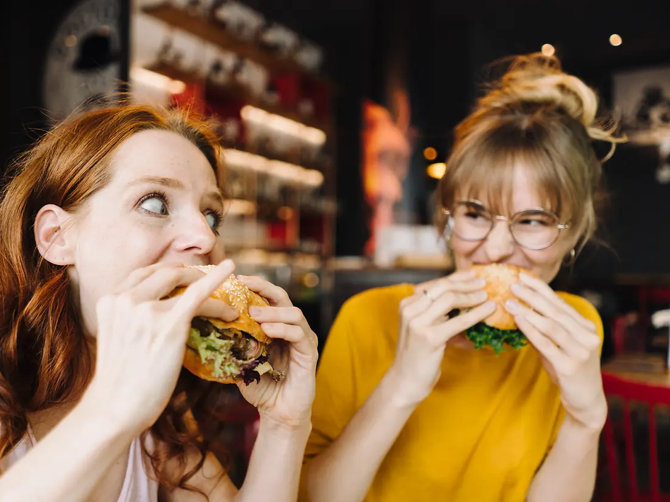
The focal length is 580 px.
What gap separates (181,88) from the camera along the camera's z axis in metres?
6.00

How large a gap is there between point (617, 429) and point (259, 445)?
9.94 feet

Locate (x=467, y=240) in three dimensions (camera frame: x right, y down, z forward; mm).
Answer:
(383, -31, 1717)

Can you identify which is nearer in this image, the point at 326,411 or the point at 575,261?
the point at 326,411

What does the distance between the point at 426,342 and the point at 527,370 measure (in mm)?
574

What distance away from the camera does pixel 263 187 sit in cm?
788

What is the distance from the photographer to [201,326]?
1089 mm

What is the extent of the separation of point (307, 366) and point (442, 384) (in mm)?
635

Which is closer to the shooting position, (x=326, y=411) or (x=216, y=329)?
(x=216, y=329)

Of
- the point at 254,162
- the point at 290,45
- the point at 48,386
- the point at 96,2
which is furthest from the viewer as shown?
the point at 290,45

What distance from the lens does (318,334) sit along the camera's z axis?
7.14m

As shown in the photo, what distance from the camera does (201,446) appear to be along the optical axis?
1.40 metres

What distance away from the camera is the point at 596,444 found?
4.73 feet

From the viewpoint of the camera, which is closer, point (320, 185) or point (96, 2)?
point (96, 2)

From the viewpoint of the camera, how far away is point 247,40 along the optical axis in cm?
705

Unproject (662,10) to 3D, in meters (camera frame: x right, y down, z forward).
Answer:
(3.20, -2.36, 5.90)

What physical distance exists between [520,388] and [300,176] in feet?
23.8

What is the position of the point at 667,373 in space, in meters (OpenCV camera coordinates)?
(1.48, 0.55, 2.70)

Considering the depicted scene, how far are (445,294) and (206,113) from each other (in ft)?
16.1

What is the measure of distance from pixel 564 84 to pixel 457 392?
3.24 ft

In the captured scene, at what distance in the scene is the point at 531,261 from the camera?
171 centimetres

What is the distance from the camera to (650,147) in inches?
278

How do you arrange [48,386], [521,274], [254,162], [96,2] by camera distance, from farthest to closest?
[254,162] → [96,2] → [521,274] → [48,386]
